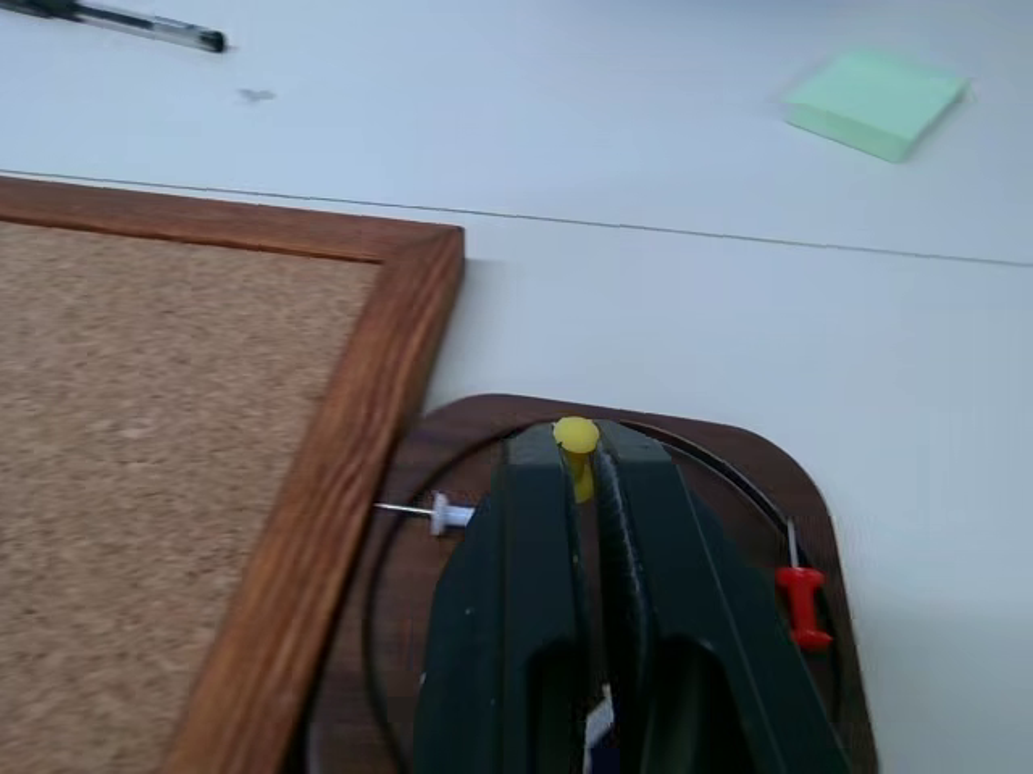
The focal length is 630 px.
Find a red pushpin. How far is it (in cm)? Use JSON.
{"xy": [801, 581], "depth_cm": 12.2}
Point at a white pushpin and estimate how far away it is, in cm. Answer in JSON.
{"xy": [446, 515], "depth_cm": 12.2}
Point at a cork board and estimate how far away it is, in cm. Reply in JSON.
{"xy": [217, 362], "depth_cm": 14.5}
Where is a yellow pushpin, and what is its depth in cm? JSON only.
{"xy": [575, 434], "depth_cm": 9.4}
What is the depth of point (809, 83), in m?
0.262
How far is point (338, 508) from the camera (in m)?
0.120
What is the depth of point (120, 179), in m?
0.218
